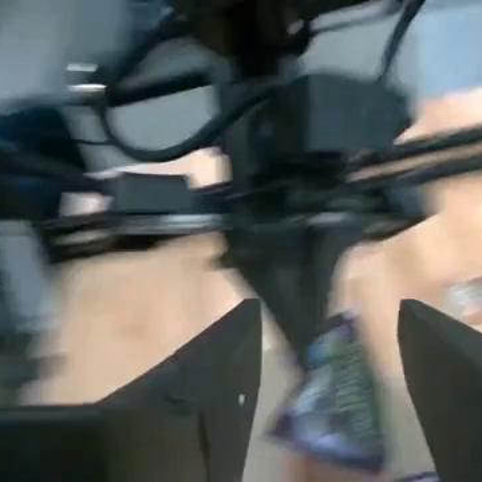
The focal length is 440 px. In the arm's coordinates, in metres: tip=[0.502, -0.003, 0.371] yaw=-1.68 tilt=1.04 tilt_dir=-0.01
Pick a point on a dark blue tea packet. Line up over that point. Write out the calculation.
Dark blue tea packet: at (328, 423)
Spot straight below the gripper: (354, 416)
Error right in the image: about -0.011 m
Error up in the image: about 0.001 m
Image right, in the arm's axes = (cos(yaw), sin(yaw)) = (cos(-1.68), sin(-1.68)) = (-0.109, -0.994)
Image up, in the arm's axes = (-sin(yaw), cos(yaw)) = (0.994, -0.109)
Move = error right * image right + error up * image up = -0.011 * (-0.109, -0.994) + 0.001 * (0.994, -0.109) = (0.002, 0.011) m
Goal = tip + move = (0.502, -0.003) + (0.002, 0.011) = (0.504, 0.008) m
Length of the move = sqrt(0.002^2 + 0.011^2) = 0.011 m
Lined up to begin with (within 0.02 m)? 0.011 < 0.02, so yes
